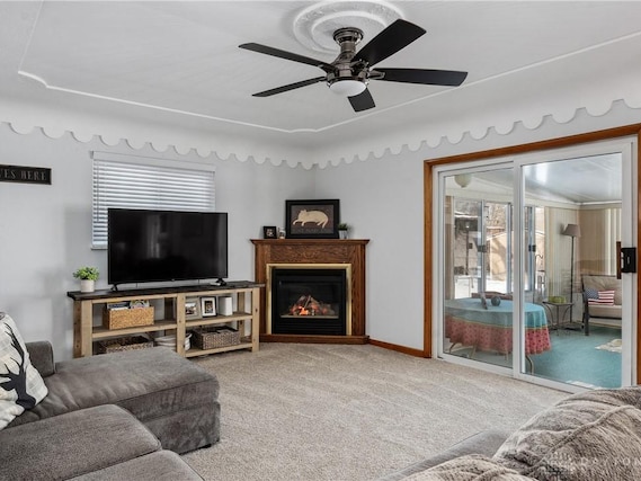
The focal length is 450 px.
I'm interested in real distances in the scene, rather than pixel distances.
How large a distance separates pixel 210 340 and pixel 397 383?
74.3 inches

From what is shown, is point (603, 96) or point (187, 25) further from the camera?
point (603, 96)

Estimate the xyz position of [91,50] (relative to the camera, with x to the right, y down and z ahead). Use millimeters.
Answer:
(-1421, -1182, 2737)

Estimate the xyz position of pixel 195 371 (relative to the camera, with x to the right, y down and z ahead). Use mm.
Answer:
(-712, 742, 2523)

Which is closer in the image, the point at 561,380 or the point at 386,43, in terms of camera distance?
the point at 386,43

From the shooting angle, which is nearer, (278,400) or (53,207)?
(278,400)

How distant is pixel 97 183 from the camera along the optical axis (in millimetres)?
4184

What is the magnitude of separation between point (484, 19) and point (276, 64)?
1.31m

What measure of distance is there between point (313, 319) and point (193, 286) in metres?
1.47

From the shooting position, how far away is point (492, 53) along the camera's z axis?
2.85 meters

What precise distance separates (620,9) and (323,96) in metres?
2.04

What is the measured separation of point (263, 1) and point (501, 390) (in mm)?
3221

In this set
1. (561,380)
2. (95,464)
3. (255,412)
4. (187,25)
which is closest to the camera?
(95,464)

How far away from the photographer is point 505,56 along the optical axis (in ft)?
9.54

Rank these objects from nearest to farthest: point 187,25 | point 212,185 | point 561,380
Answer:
point 187,25 < point 561,380 < point 212,185

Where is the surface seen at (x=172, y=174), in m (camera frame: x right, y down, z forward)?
(-1.55, -0.70, 4.66)

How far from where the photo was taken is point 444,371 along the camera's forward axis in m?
4.07

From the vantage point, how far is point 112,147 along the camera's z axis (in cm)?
426

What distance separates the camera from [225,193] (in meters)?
5.07

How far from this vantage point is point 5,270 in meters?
3.69

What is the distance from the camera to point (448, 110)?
160 inches

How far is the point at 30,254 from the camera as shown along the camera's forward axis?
3.82 m

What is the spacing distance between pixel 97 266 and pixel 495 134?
12.6ft
